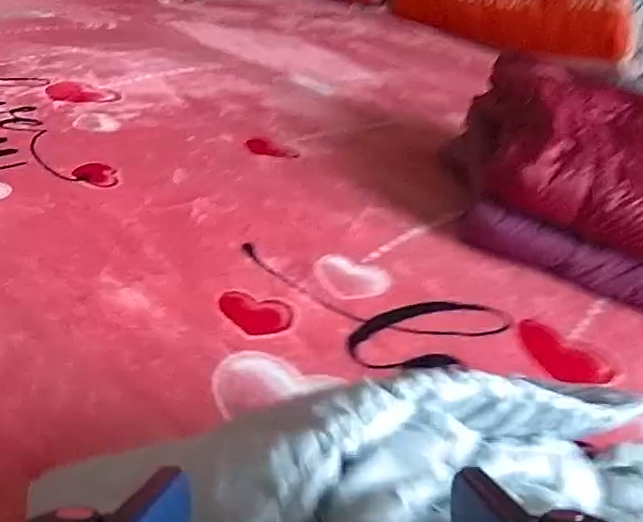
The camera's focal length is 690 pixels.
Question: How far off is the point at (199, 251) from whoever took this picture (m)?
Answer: 0.515

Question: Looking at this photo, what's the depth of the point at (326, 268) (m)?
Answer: 0.532

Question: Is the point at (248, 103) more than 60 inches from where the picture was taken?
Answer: No.

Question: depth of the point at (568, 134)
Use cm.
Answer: 58.3

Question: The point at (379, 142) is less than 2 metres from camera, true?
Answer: Yes.

